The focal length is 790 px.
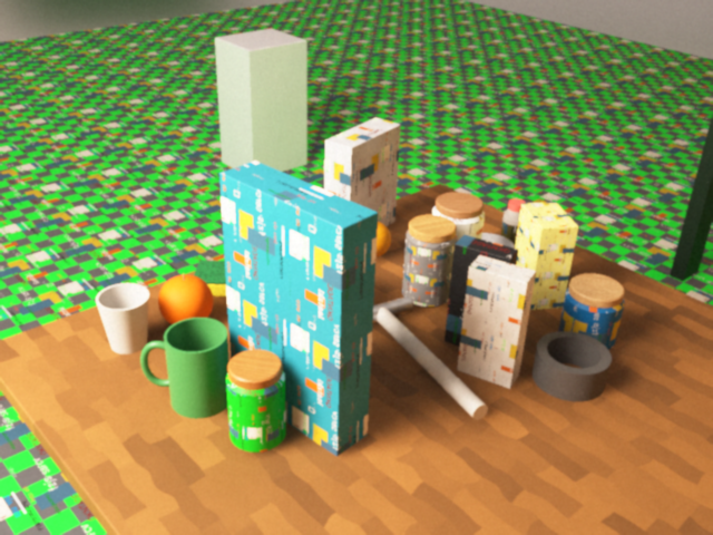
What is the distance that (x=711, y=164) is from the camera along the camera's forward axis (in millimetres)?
2480

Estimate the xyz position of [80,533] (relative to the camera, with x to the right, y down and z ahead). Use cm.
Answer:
(-58.7, 56.6, 168.4)

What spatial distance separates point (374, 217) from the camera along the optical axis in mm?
874

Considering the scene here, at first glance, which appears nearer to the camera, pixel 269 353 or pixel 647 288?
pixel 269 353

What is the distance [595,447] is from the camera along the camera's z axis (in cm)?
102.9

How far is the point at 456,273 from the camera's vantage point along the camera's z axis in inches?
45.67

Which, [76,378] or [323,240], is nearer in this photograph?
[323,240]

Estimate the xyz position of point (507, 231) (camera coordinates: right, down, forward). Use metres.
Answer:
(0.281, -0.067, 1.469)

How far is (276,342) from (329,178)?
0.50 metres

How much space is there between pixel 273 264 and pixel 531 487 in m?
0.41

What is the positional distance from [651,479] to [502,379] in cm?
23.8

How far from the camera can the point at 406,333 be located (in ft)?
3.93

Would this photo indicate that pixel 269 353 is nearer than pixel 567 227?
Yes

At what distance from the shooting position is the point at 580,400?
1108mm

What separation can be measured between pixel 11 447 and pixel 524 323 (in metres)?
1.38

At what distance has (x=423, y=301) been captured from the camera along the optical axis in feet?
4.25

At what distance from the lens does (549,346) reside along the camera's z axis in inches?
45.53
